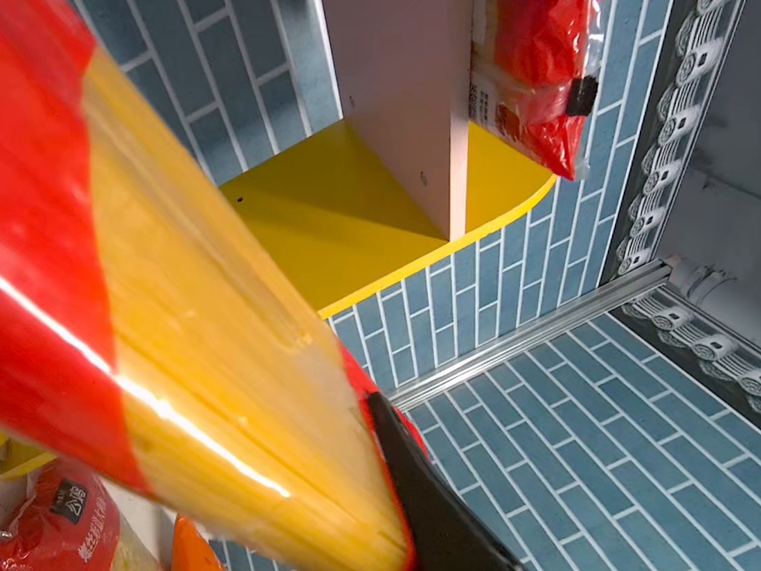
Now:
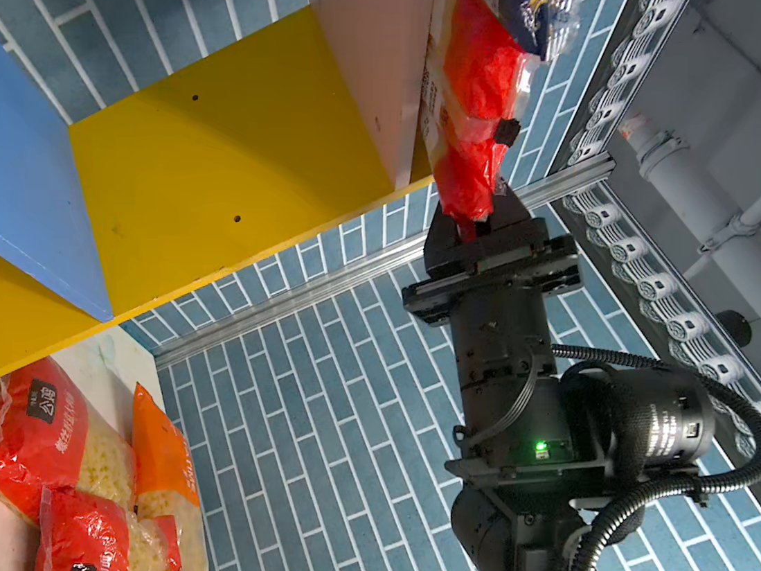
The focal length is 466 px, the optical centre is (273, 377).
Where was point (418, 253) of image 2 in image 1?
[474, 370]
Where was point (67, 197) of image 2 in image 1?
hidden
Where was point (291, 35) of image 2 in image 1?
[326, 142]
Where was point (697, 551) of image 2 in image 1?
out of view
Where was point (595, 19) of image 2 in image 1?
[617, 128]
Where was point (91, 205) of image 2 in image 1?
hidden
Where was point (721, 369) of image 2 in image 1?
out of view
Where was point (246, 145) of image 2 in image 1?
[290, 226]
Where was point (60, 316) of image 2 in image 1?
hidden
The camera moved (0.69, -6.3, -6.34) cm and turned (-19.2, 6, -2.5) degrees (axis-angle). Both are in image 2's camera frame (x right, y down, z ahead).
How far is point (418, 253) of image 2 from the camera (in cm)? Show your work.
Match in image 1: (474, 370)
Lens distortion: small, but non-square pixels can throw off triangulation
Estimated depth ≈ 92.6 cm
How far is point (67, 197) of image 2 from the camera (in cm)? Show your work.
Match in image 1: hidden, so can't triangulate
Estimated depth ≈ 39.7 cm
